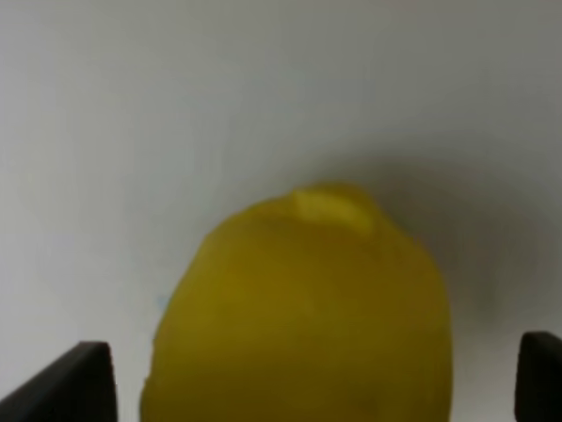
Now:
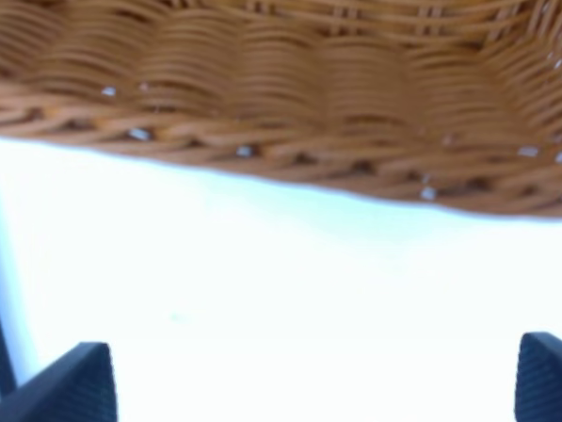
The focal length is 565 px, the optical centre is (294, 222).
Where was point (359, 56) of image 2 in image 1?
out of view
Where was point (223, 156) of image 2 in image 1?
out of view
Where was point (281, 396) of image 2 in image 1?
out of view
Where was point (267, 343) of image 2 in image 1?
hidden
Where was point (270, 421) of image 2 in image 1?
out of view
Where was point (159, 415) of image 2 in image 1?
out of view
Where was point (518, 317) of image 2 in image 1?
out of view
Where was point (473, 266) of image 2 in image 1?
out of view
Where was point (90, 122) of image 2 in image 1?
out of view
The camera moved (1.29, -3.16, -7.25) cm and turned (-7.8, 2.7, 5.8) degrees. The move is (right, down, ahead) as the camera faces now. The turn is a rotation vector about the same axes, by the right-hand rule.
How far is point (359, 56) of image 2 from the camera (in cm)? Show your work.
In image 1: out of view, so can't triangulate
Estimated depth: about 18.9 cm
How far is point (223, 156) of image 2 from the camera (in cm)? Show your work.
In image 1: out of view, so can't triangulate
Estimated depth: about 14.8 cm
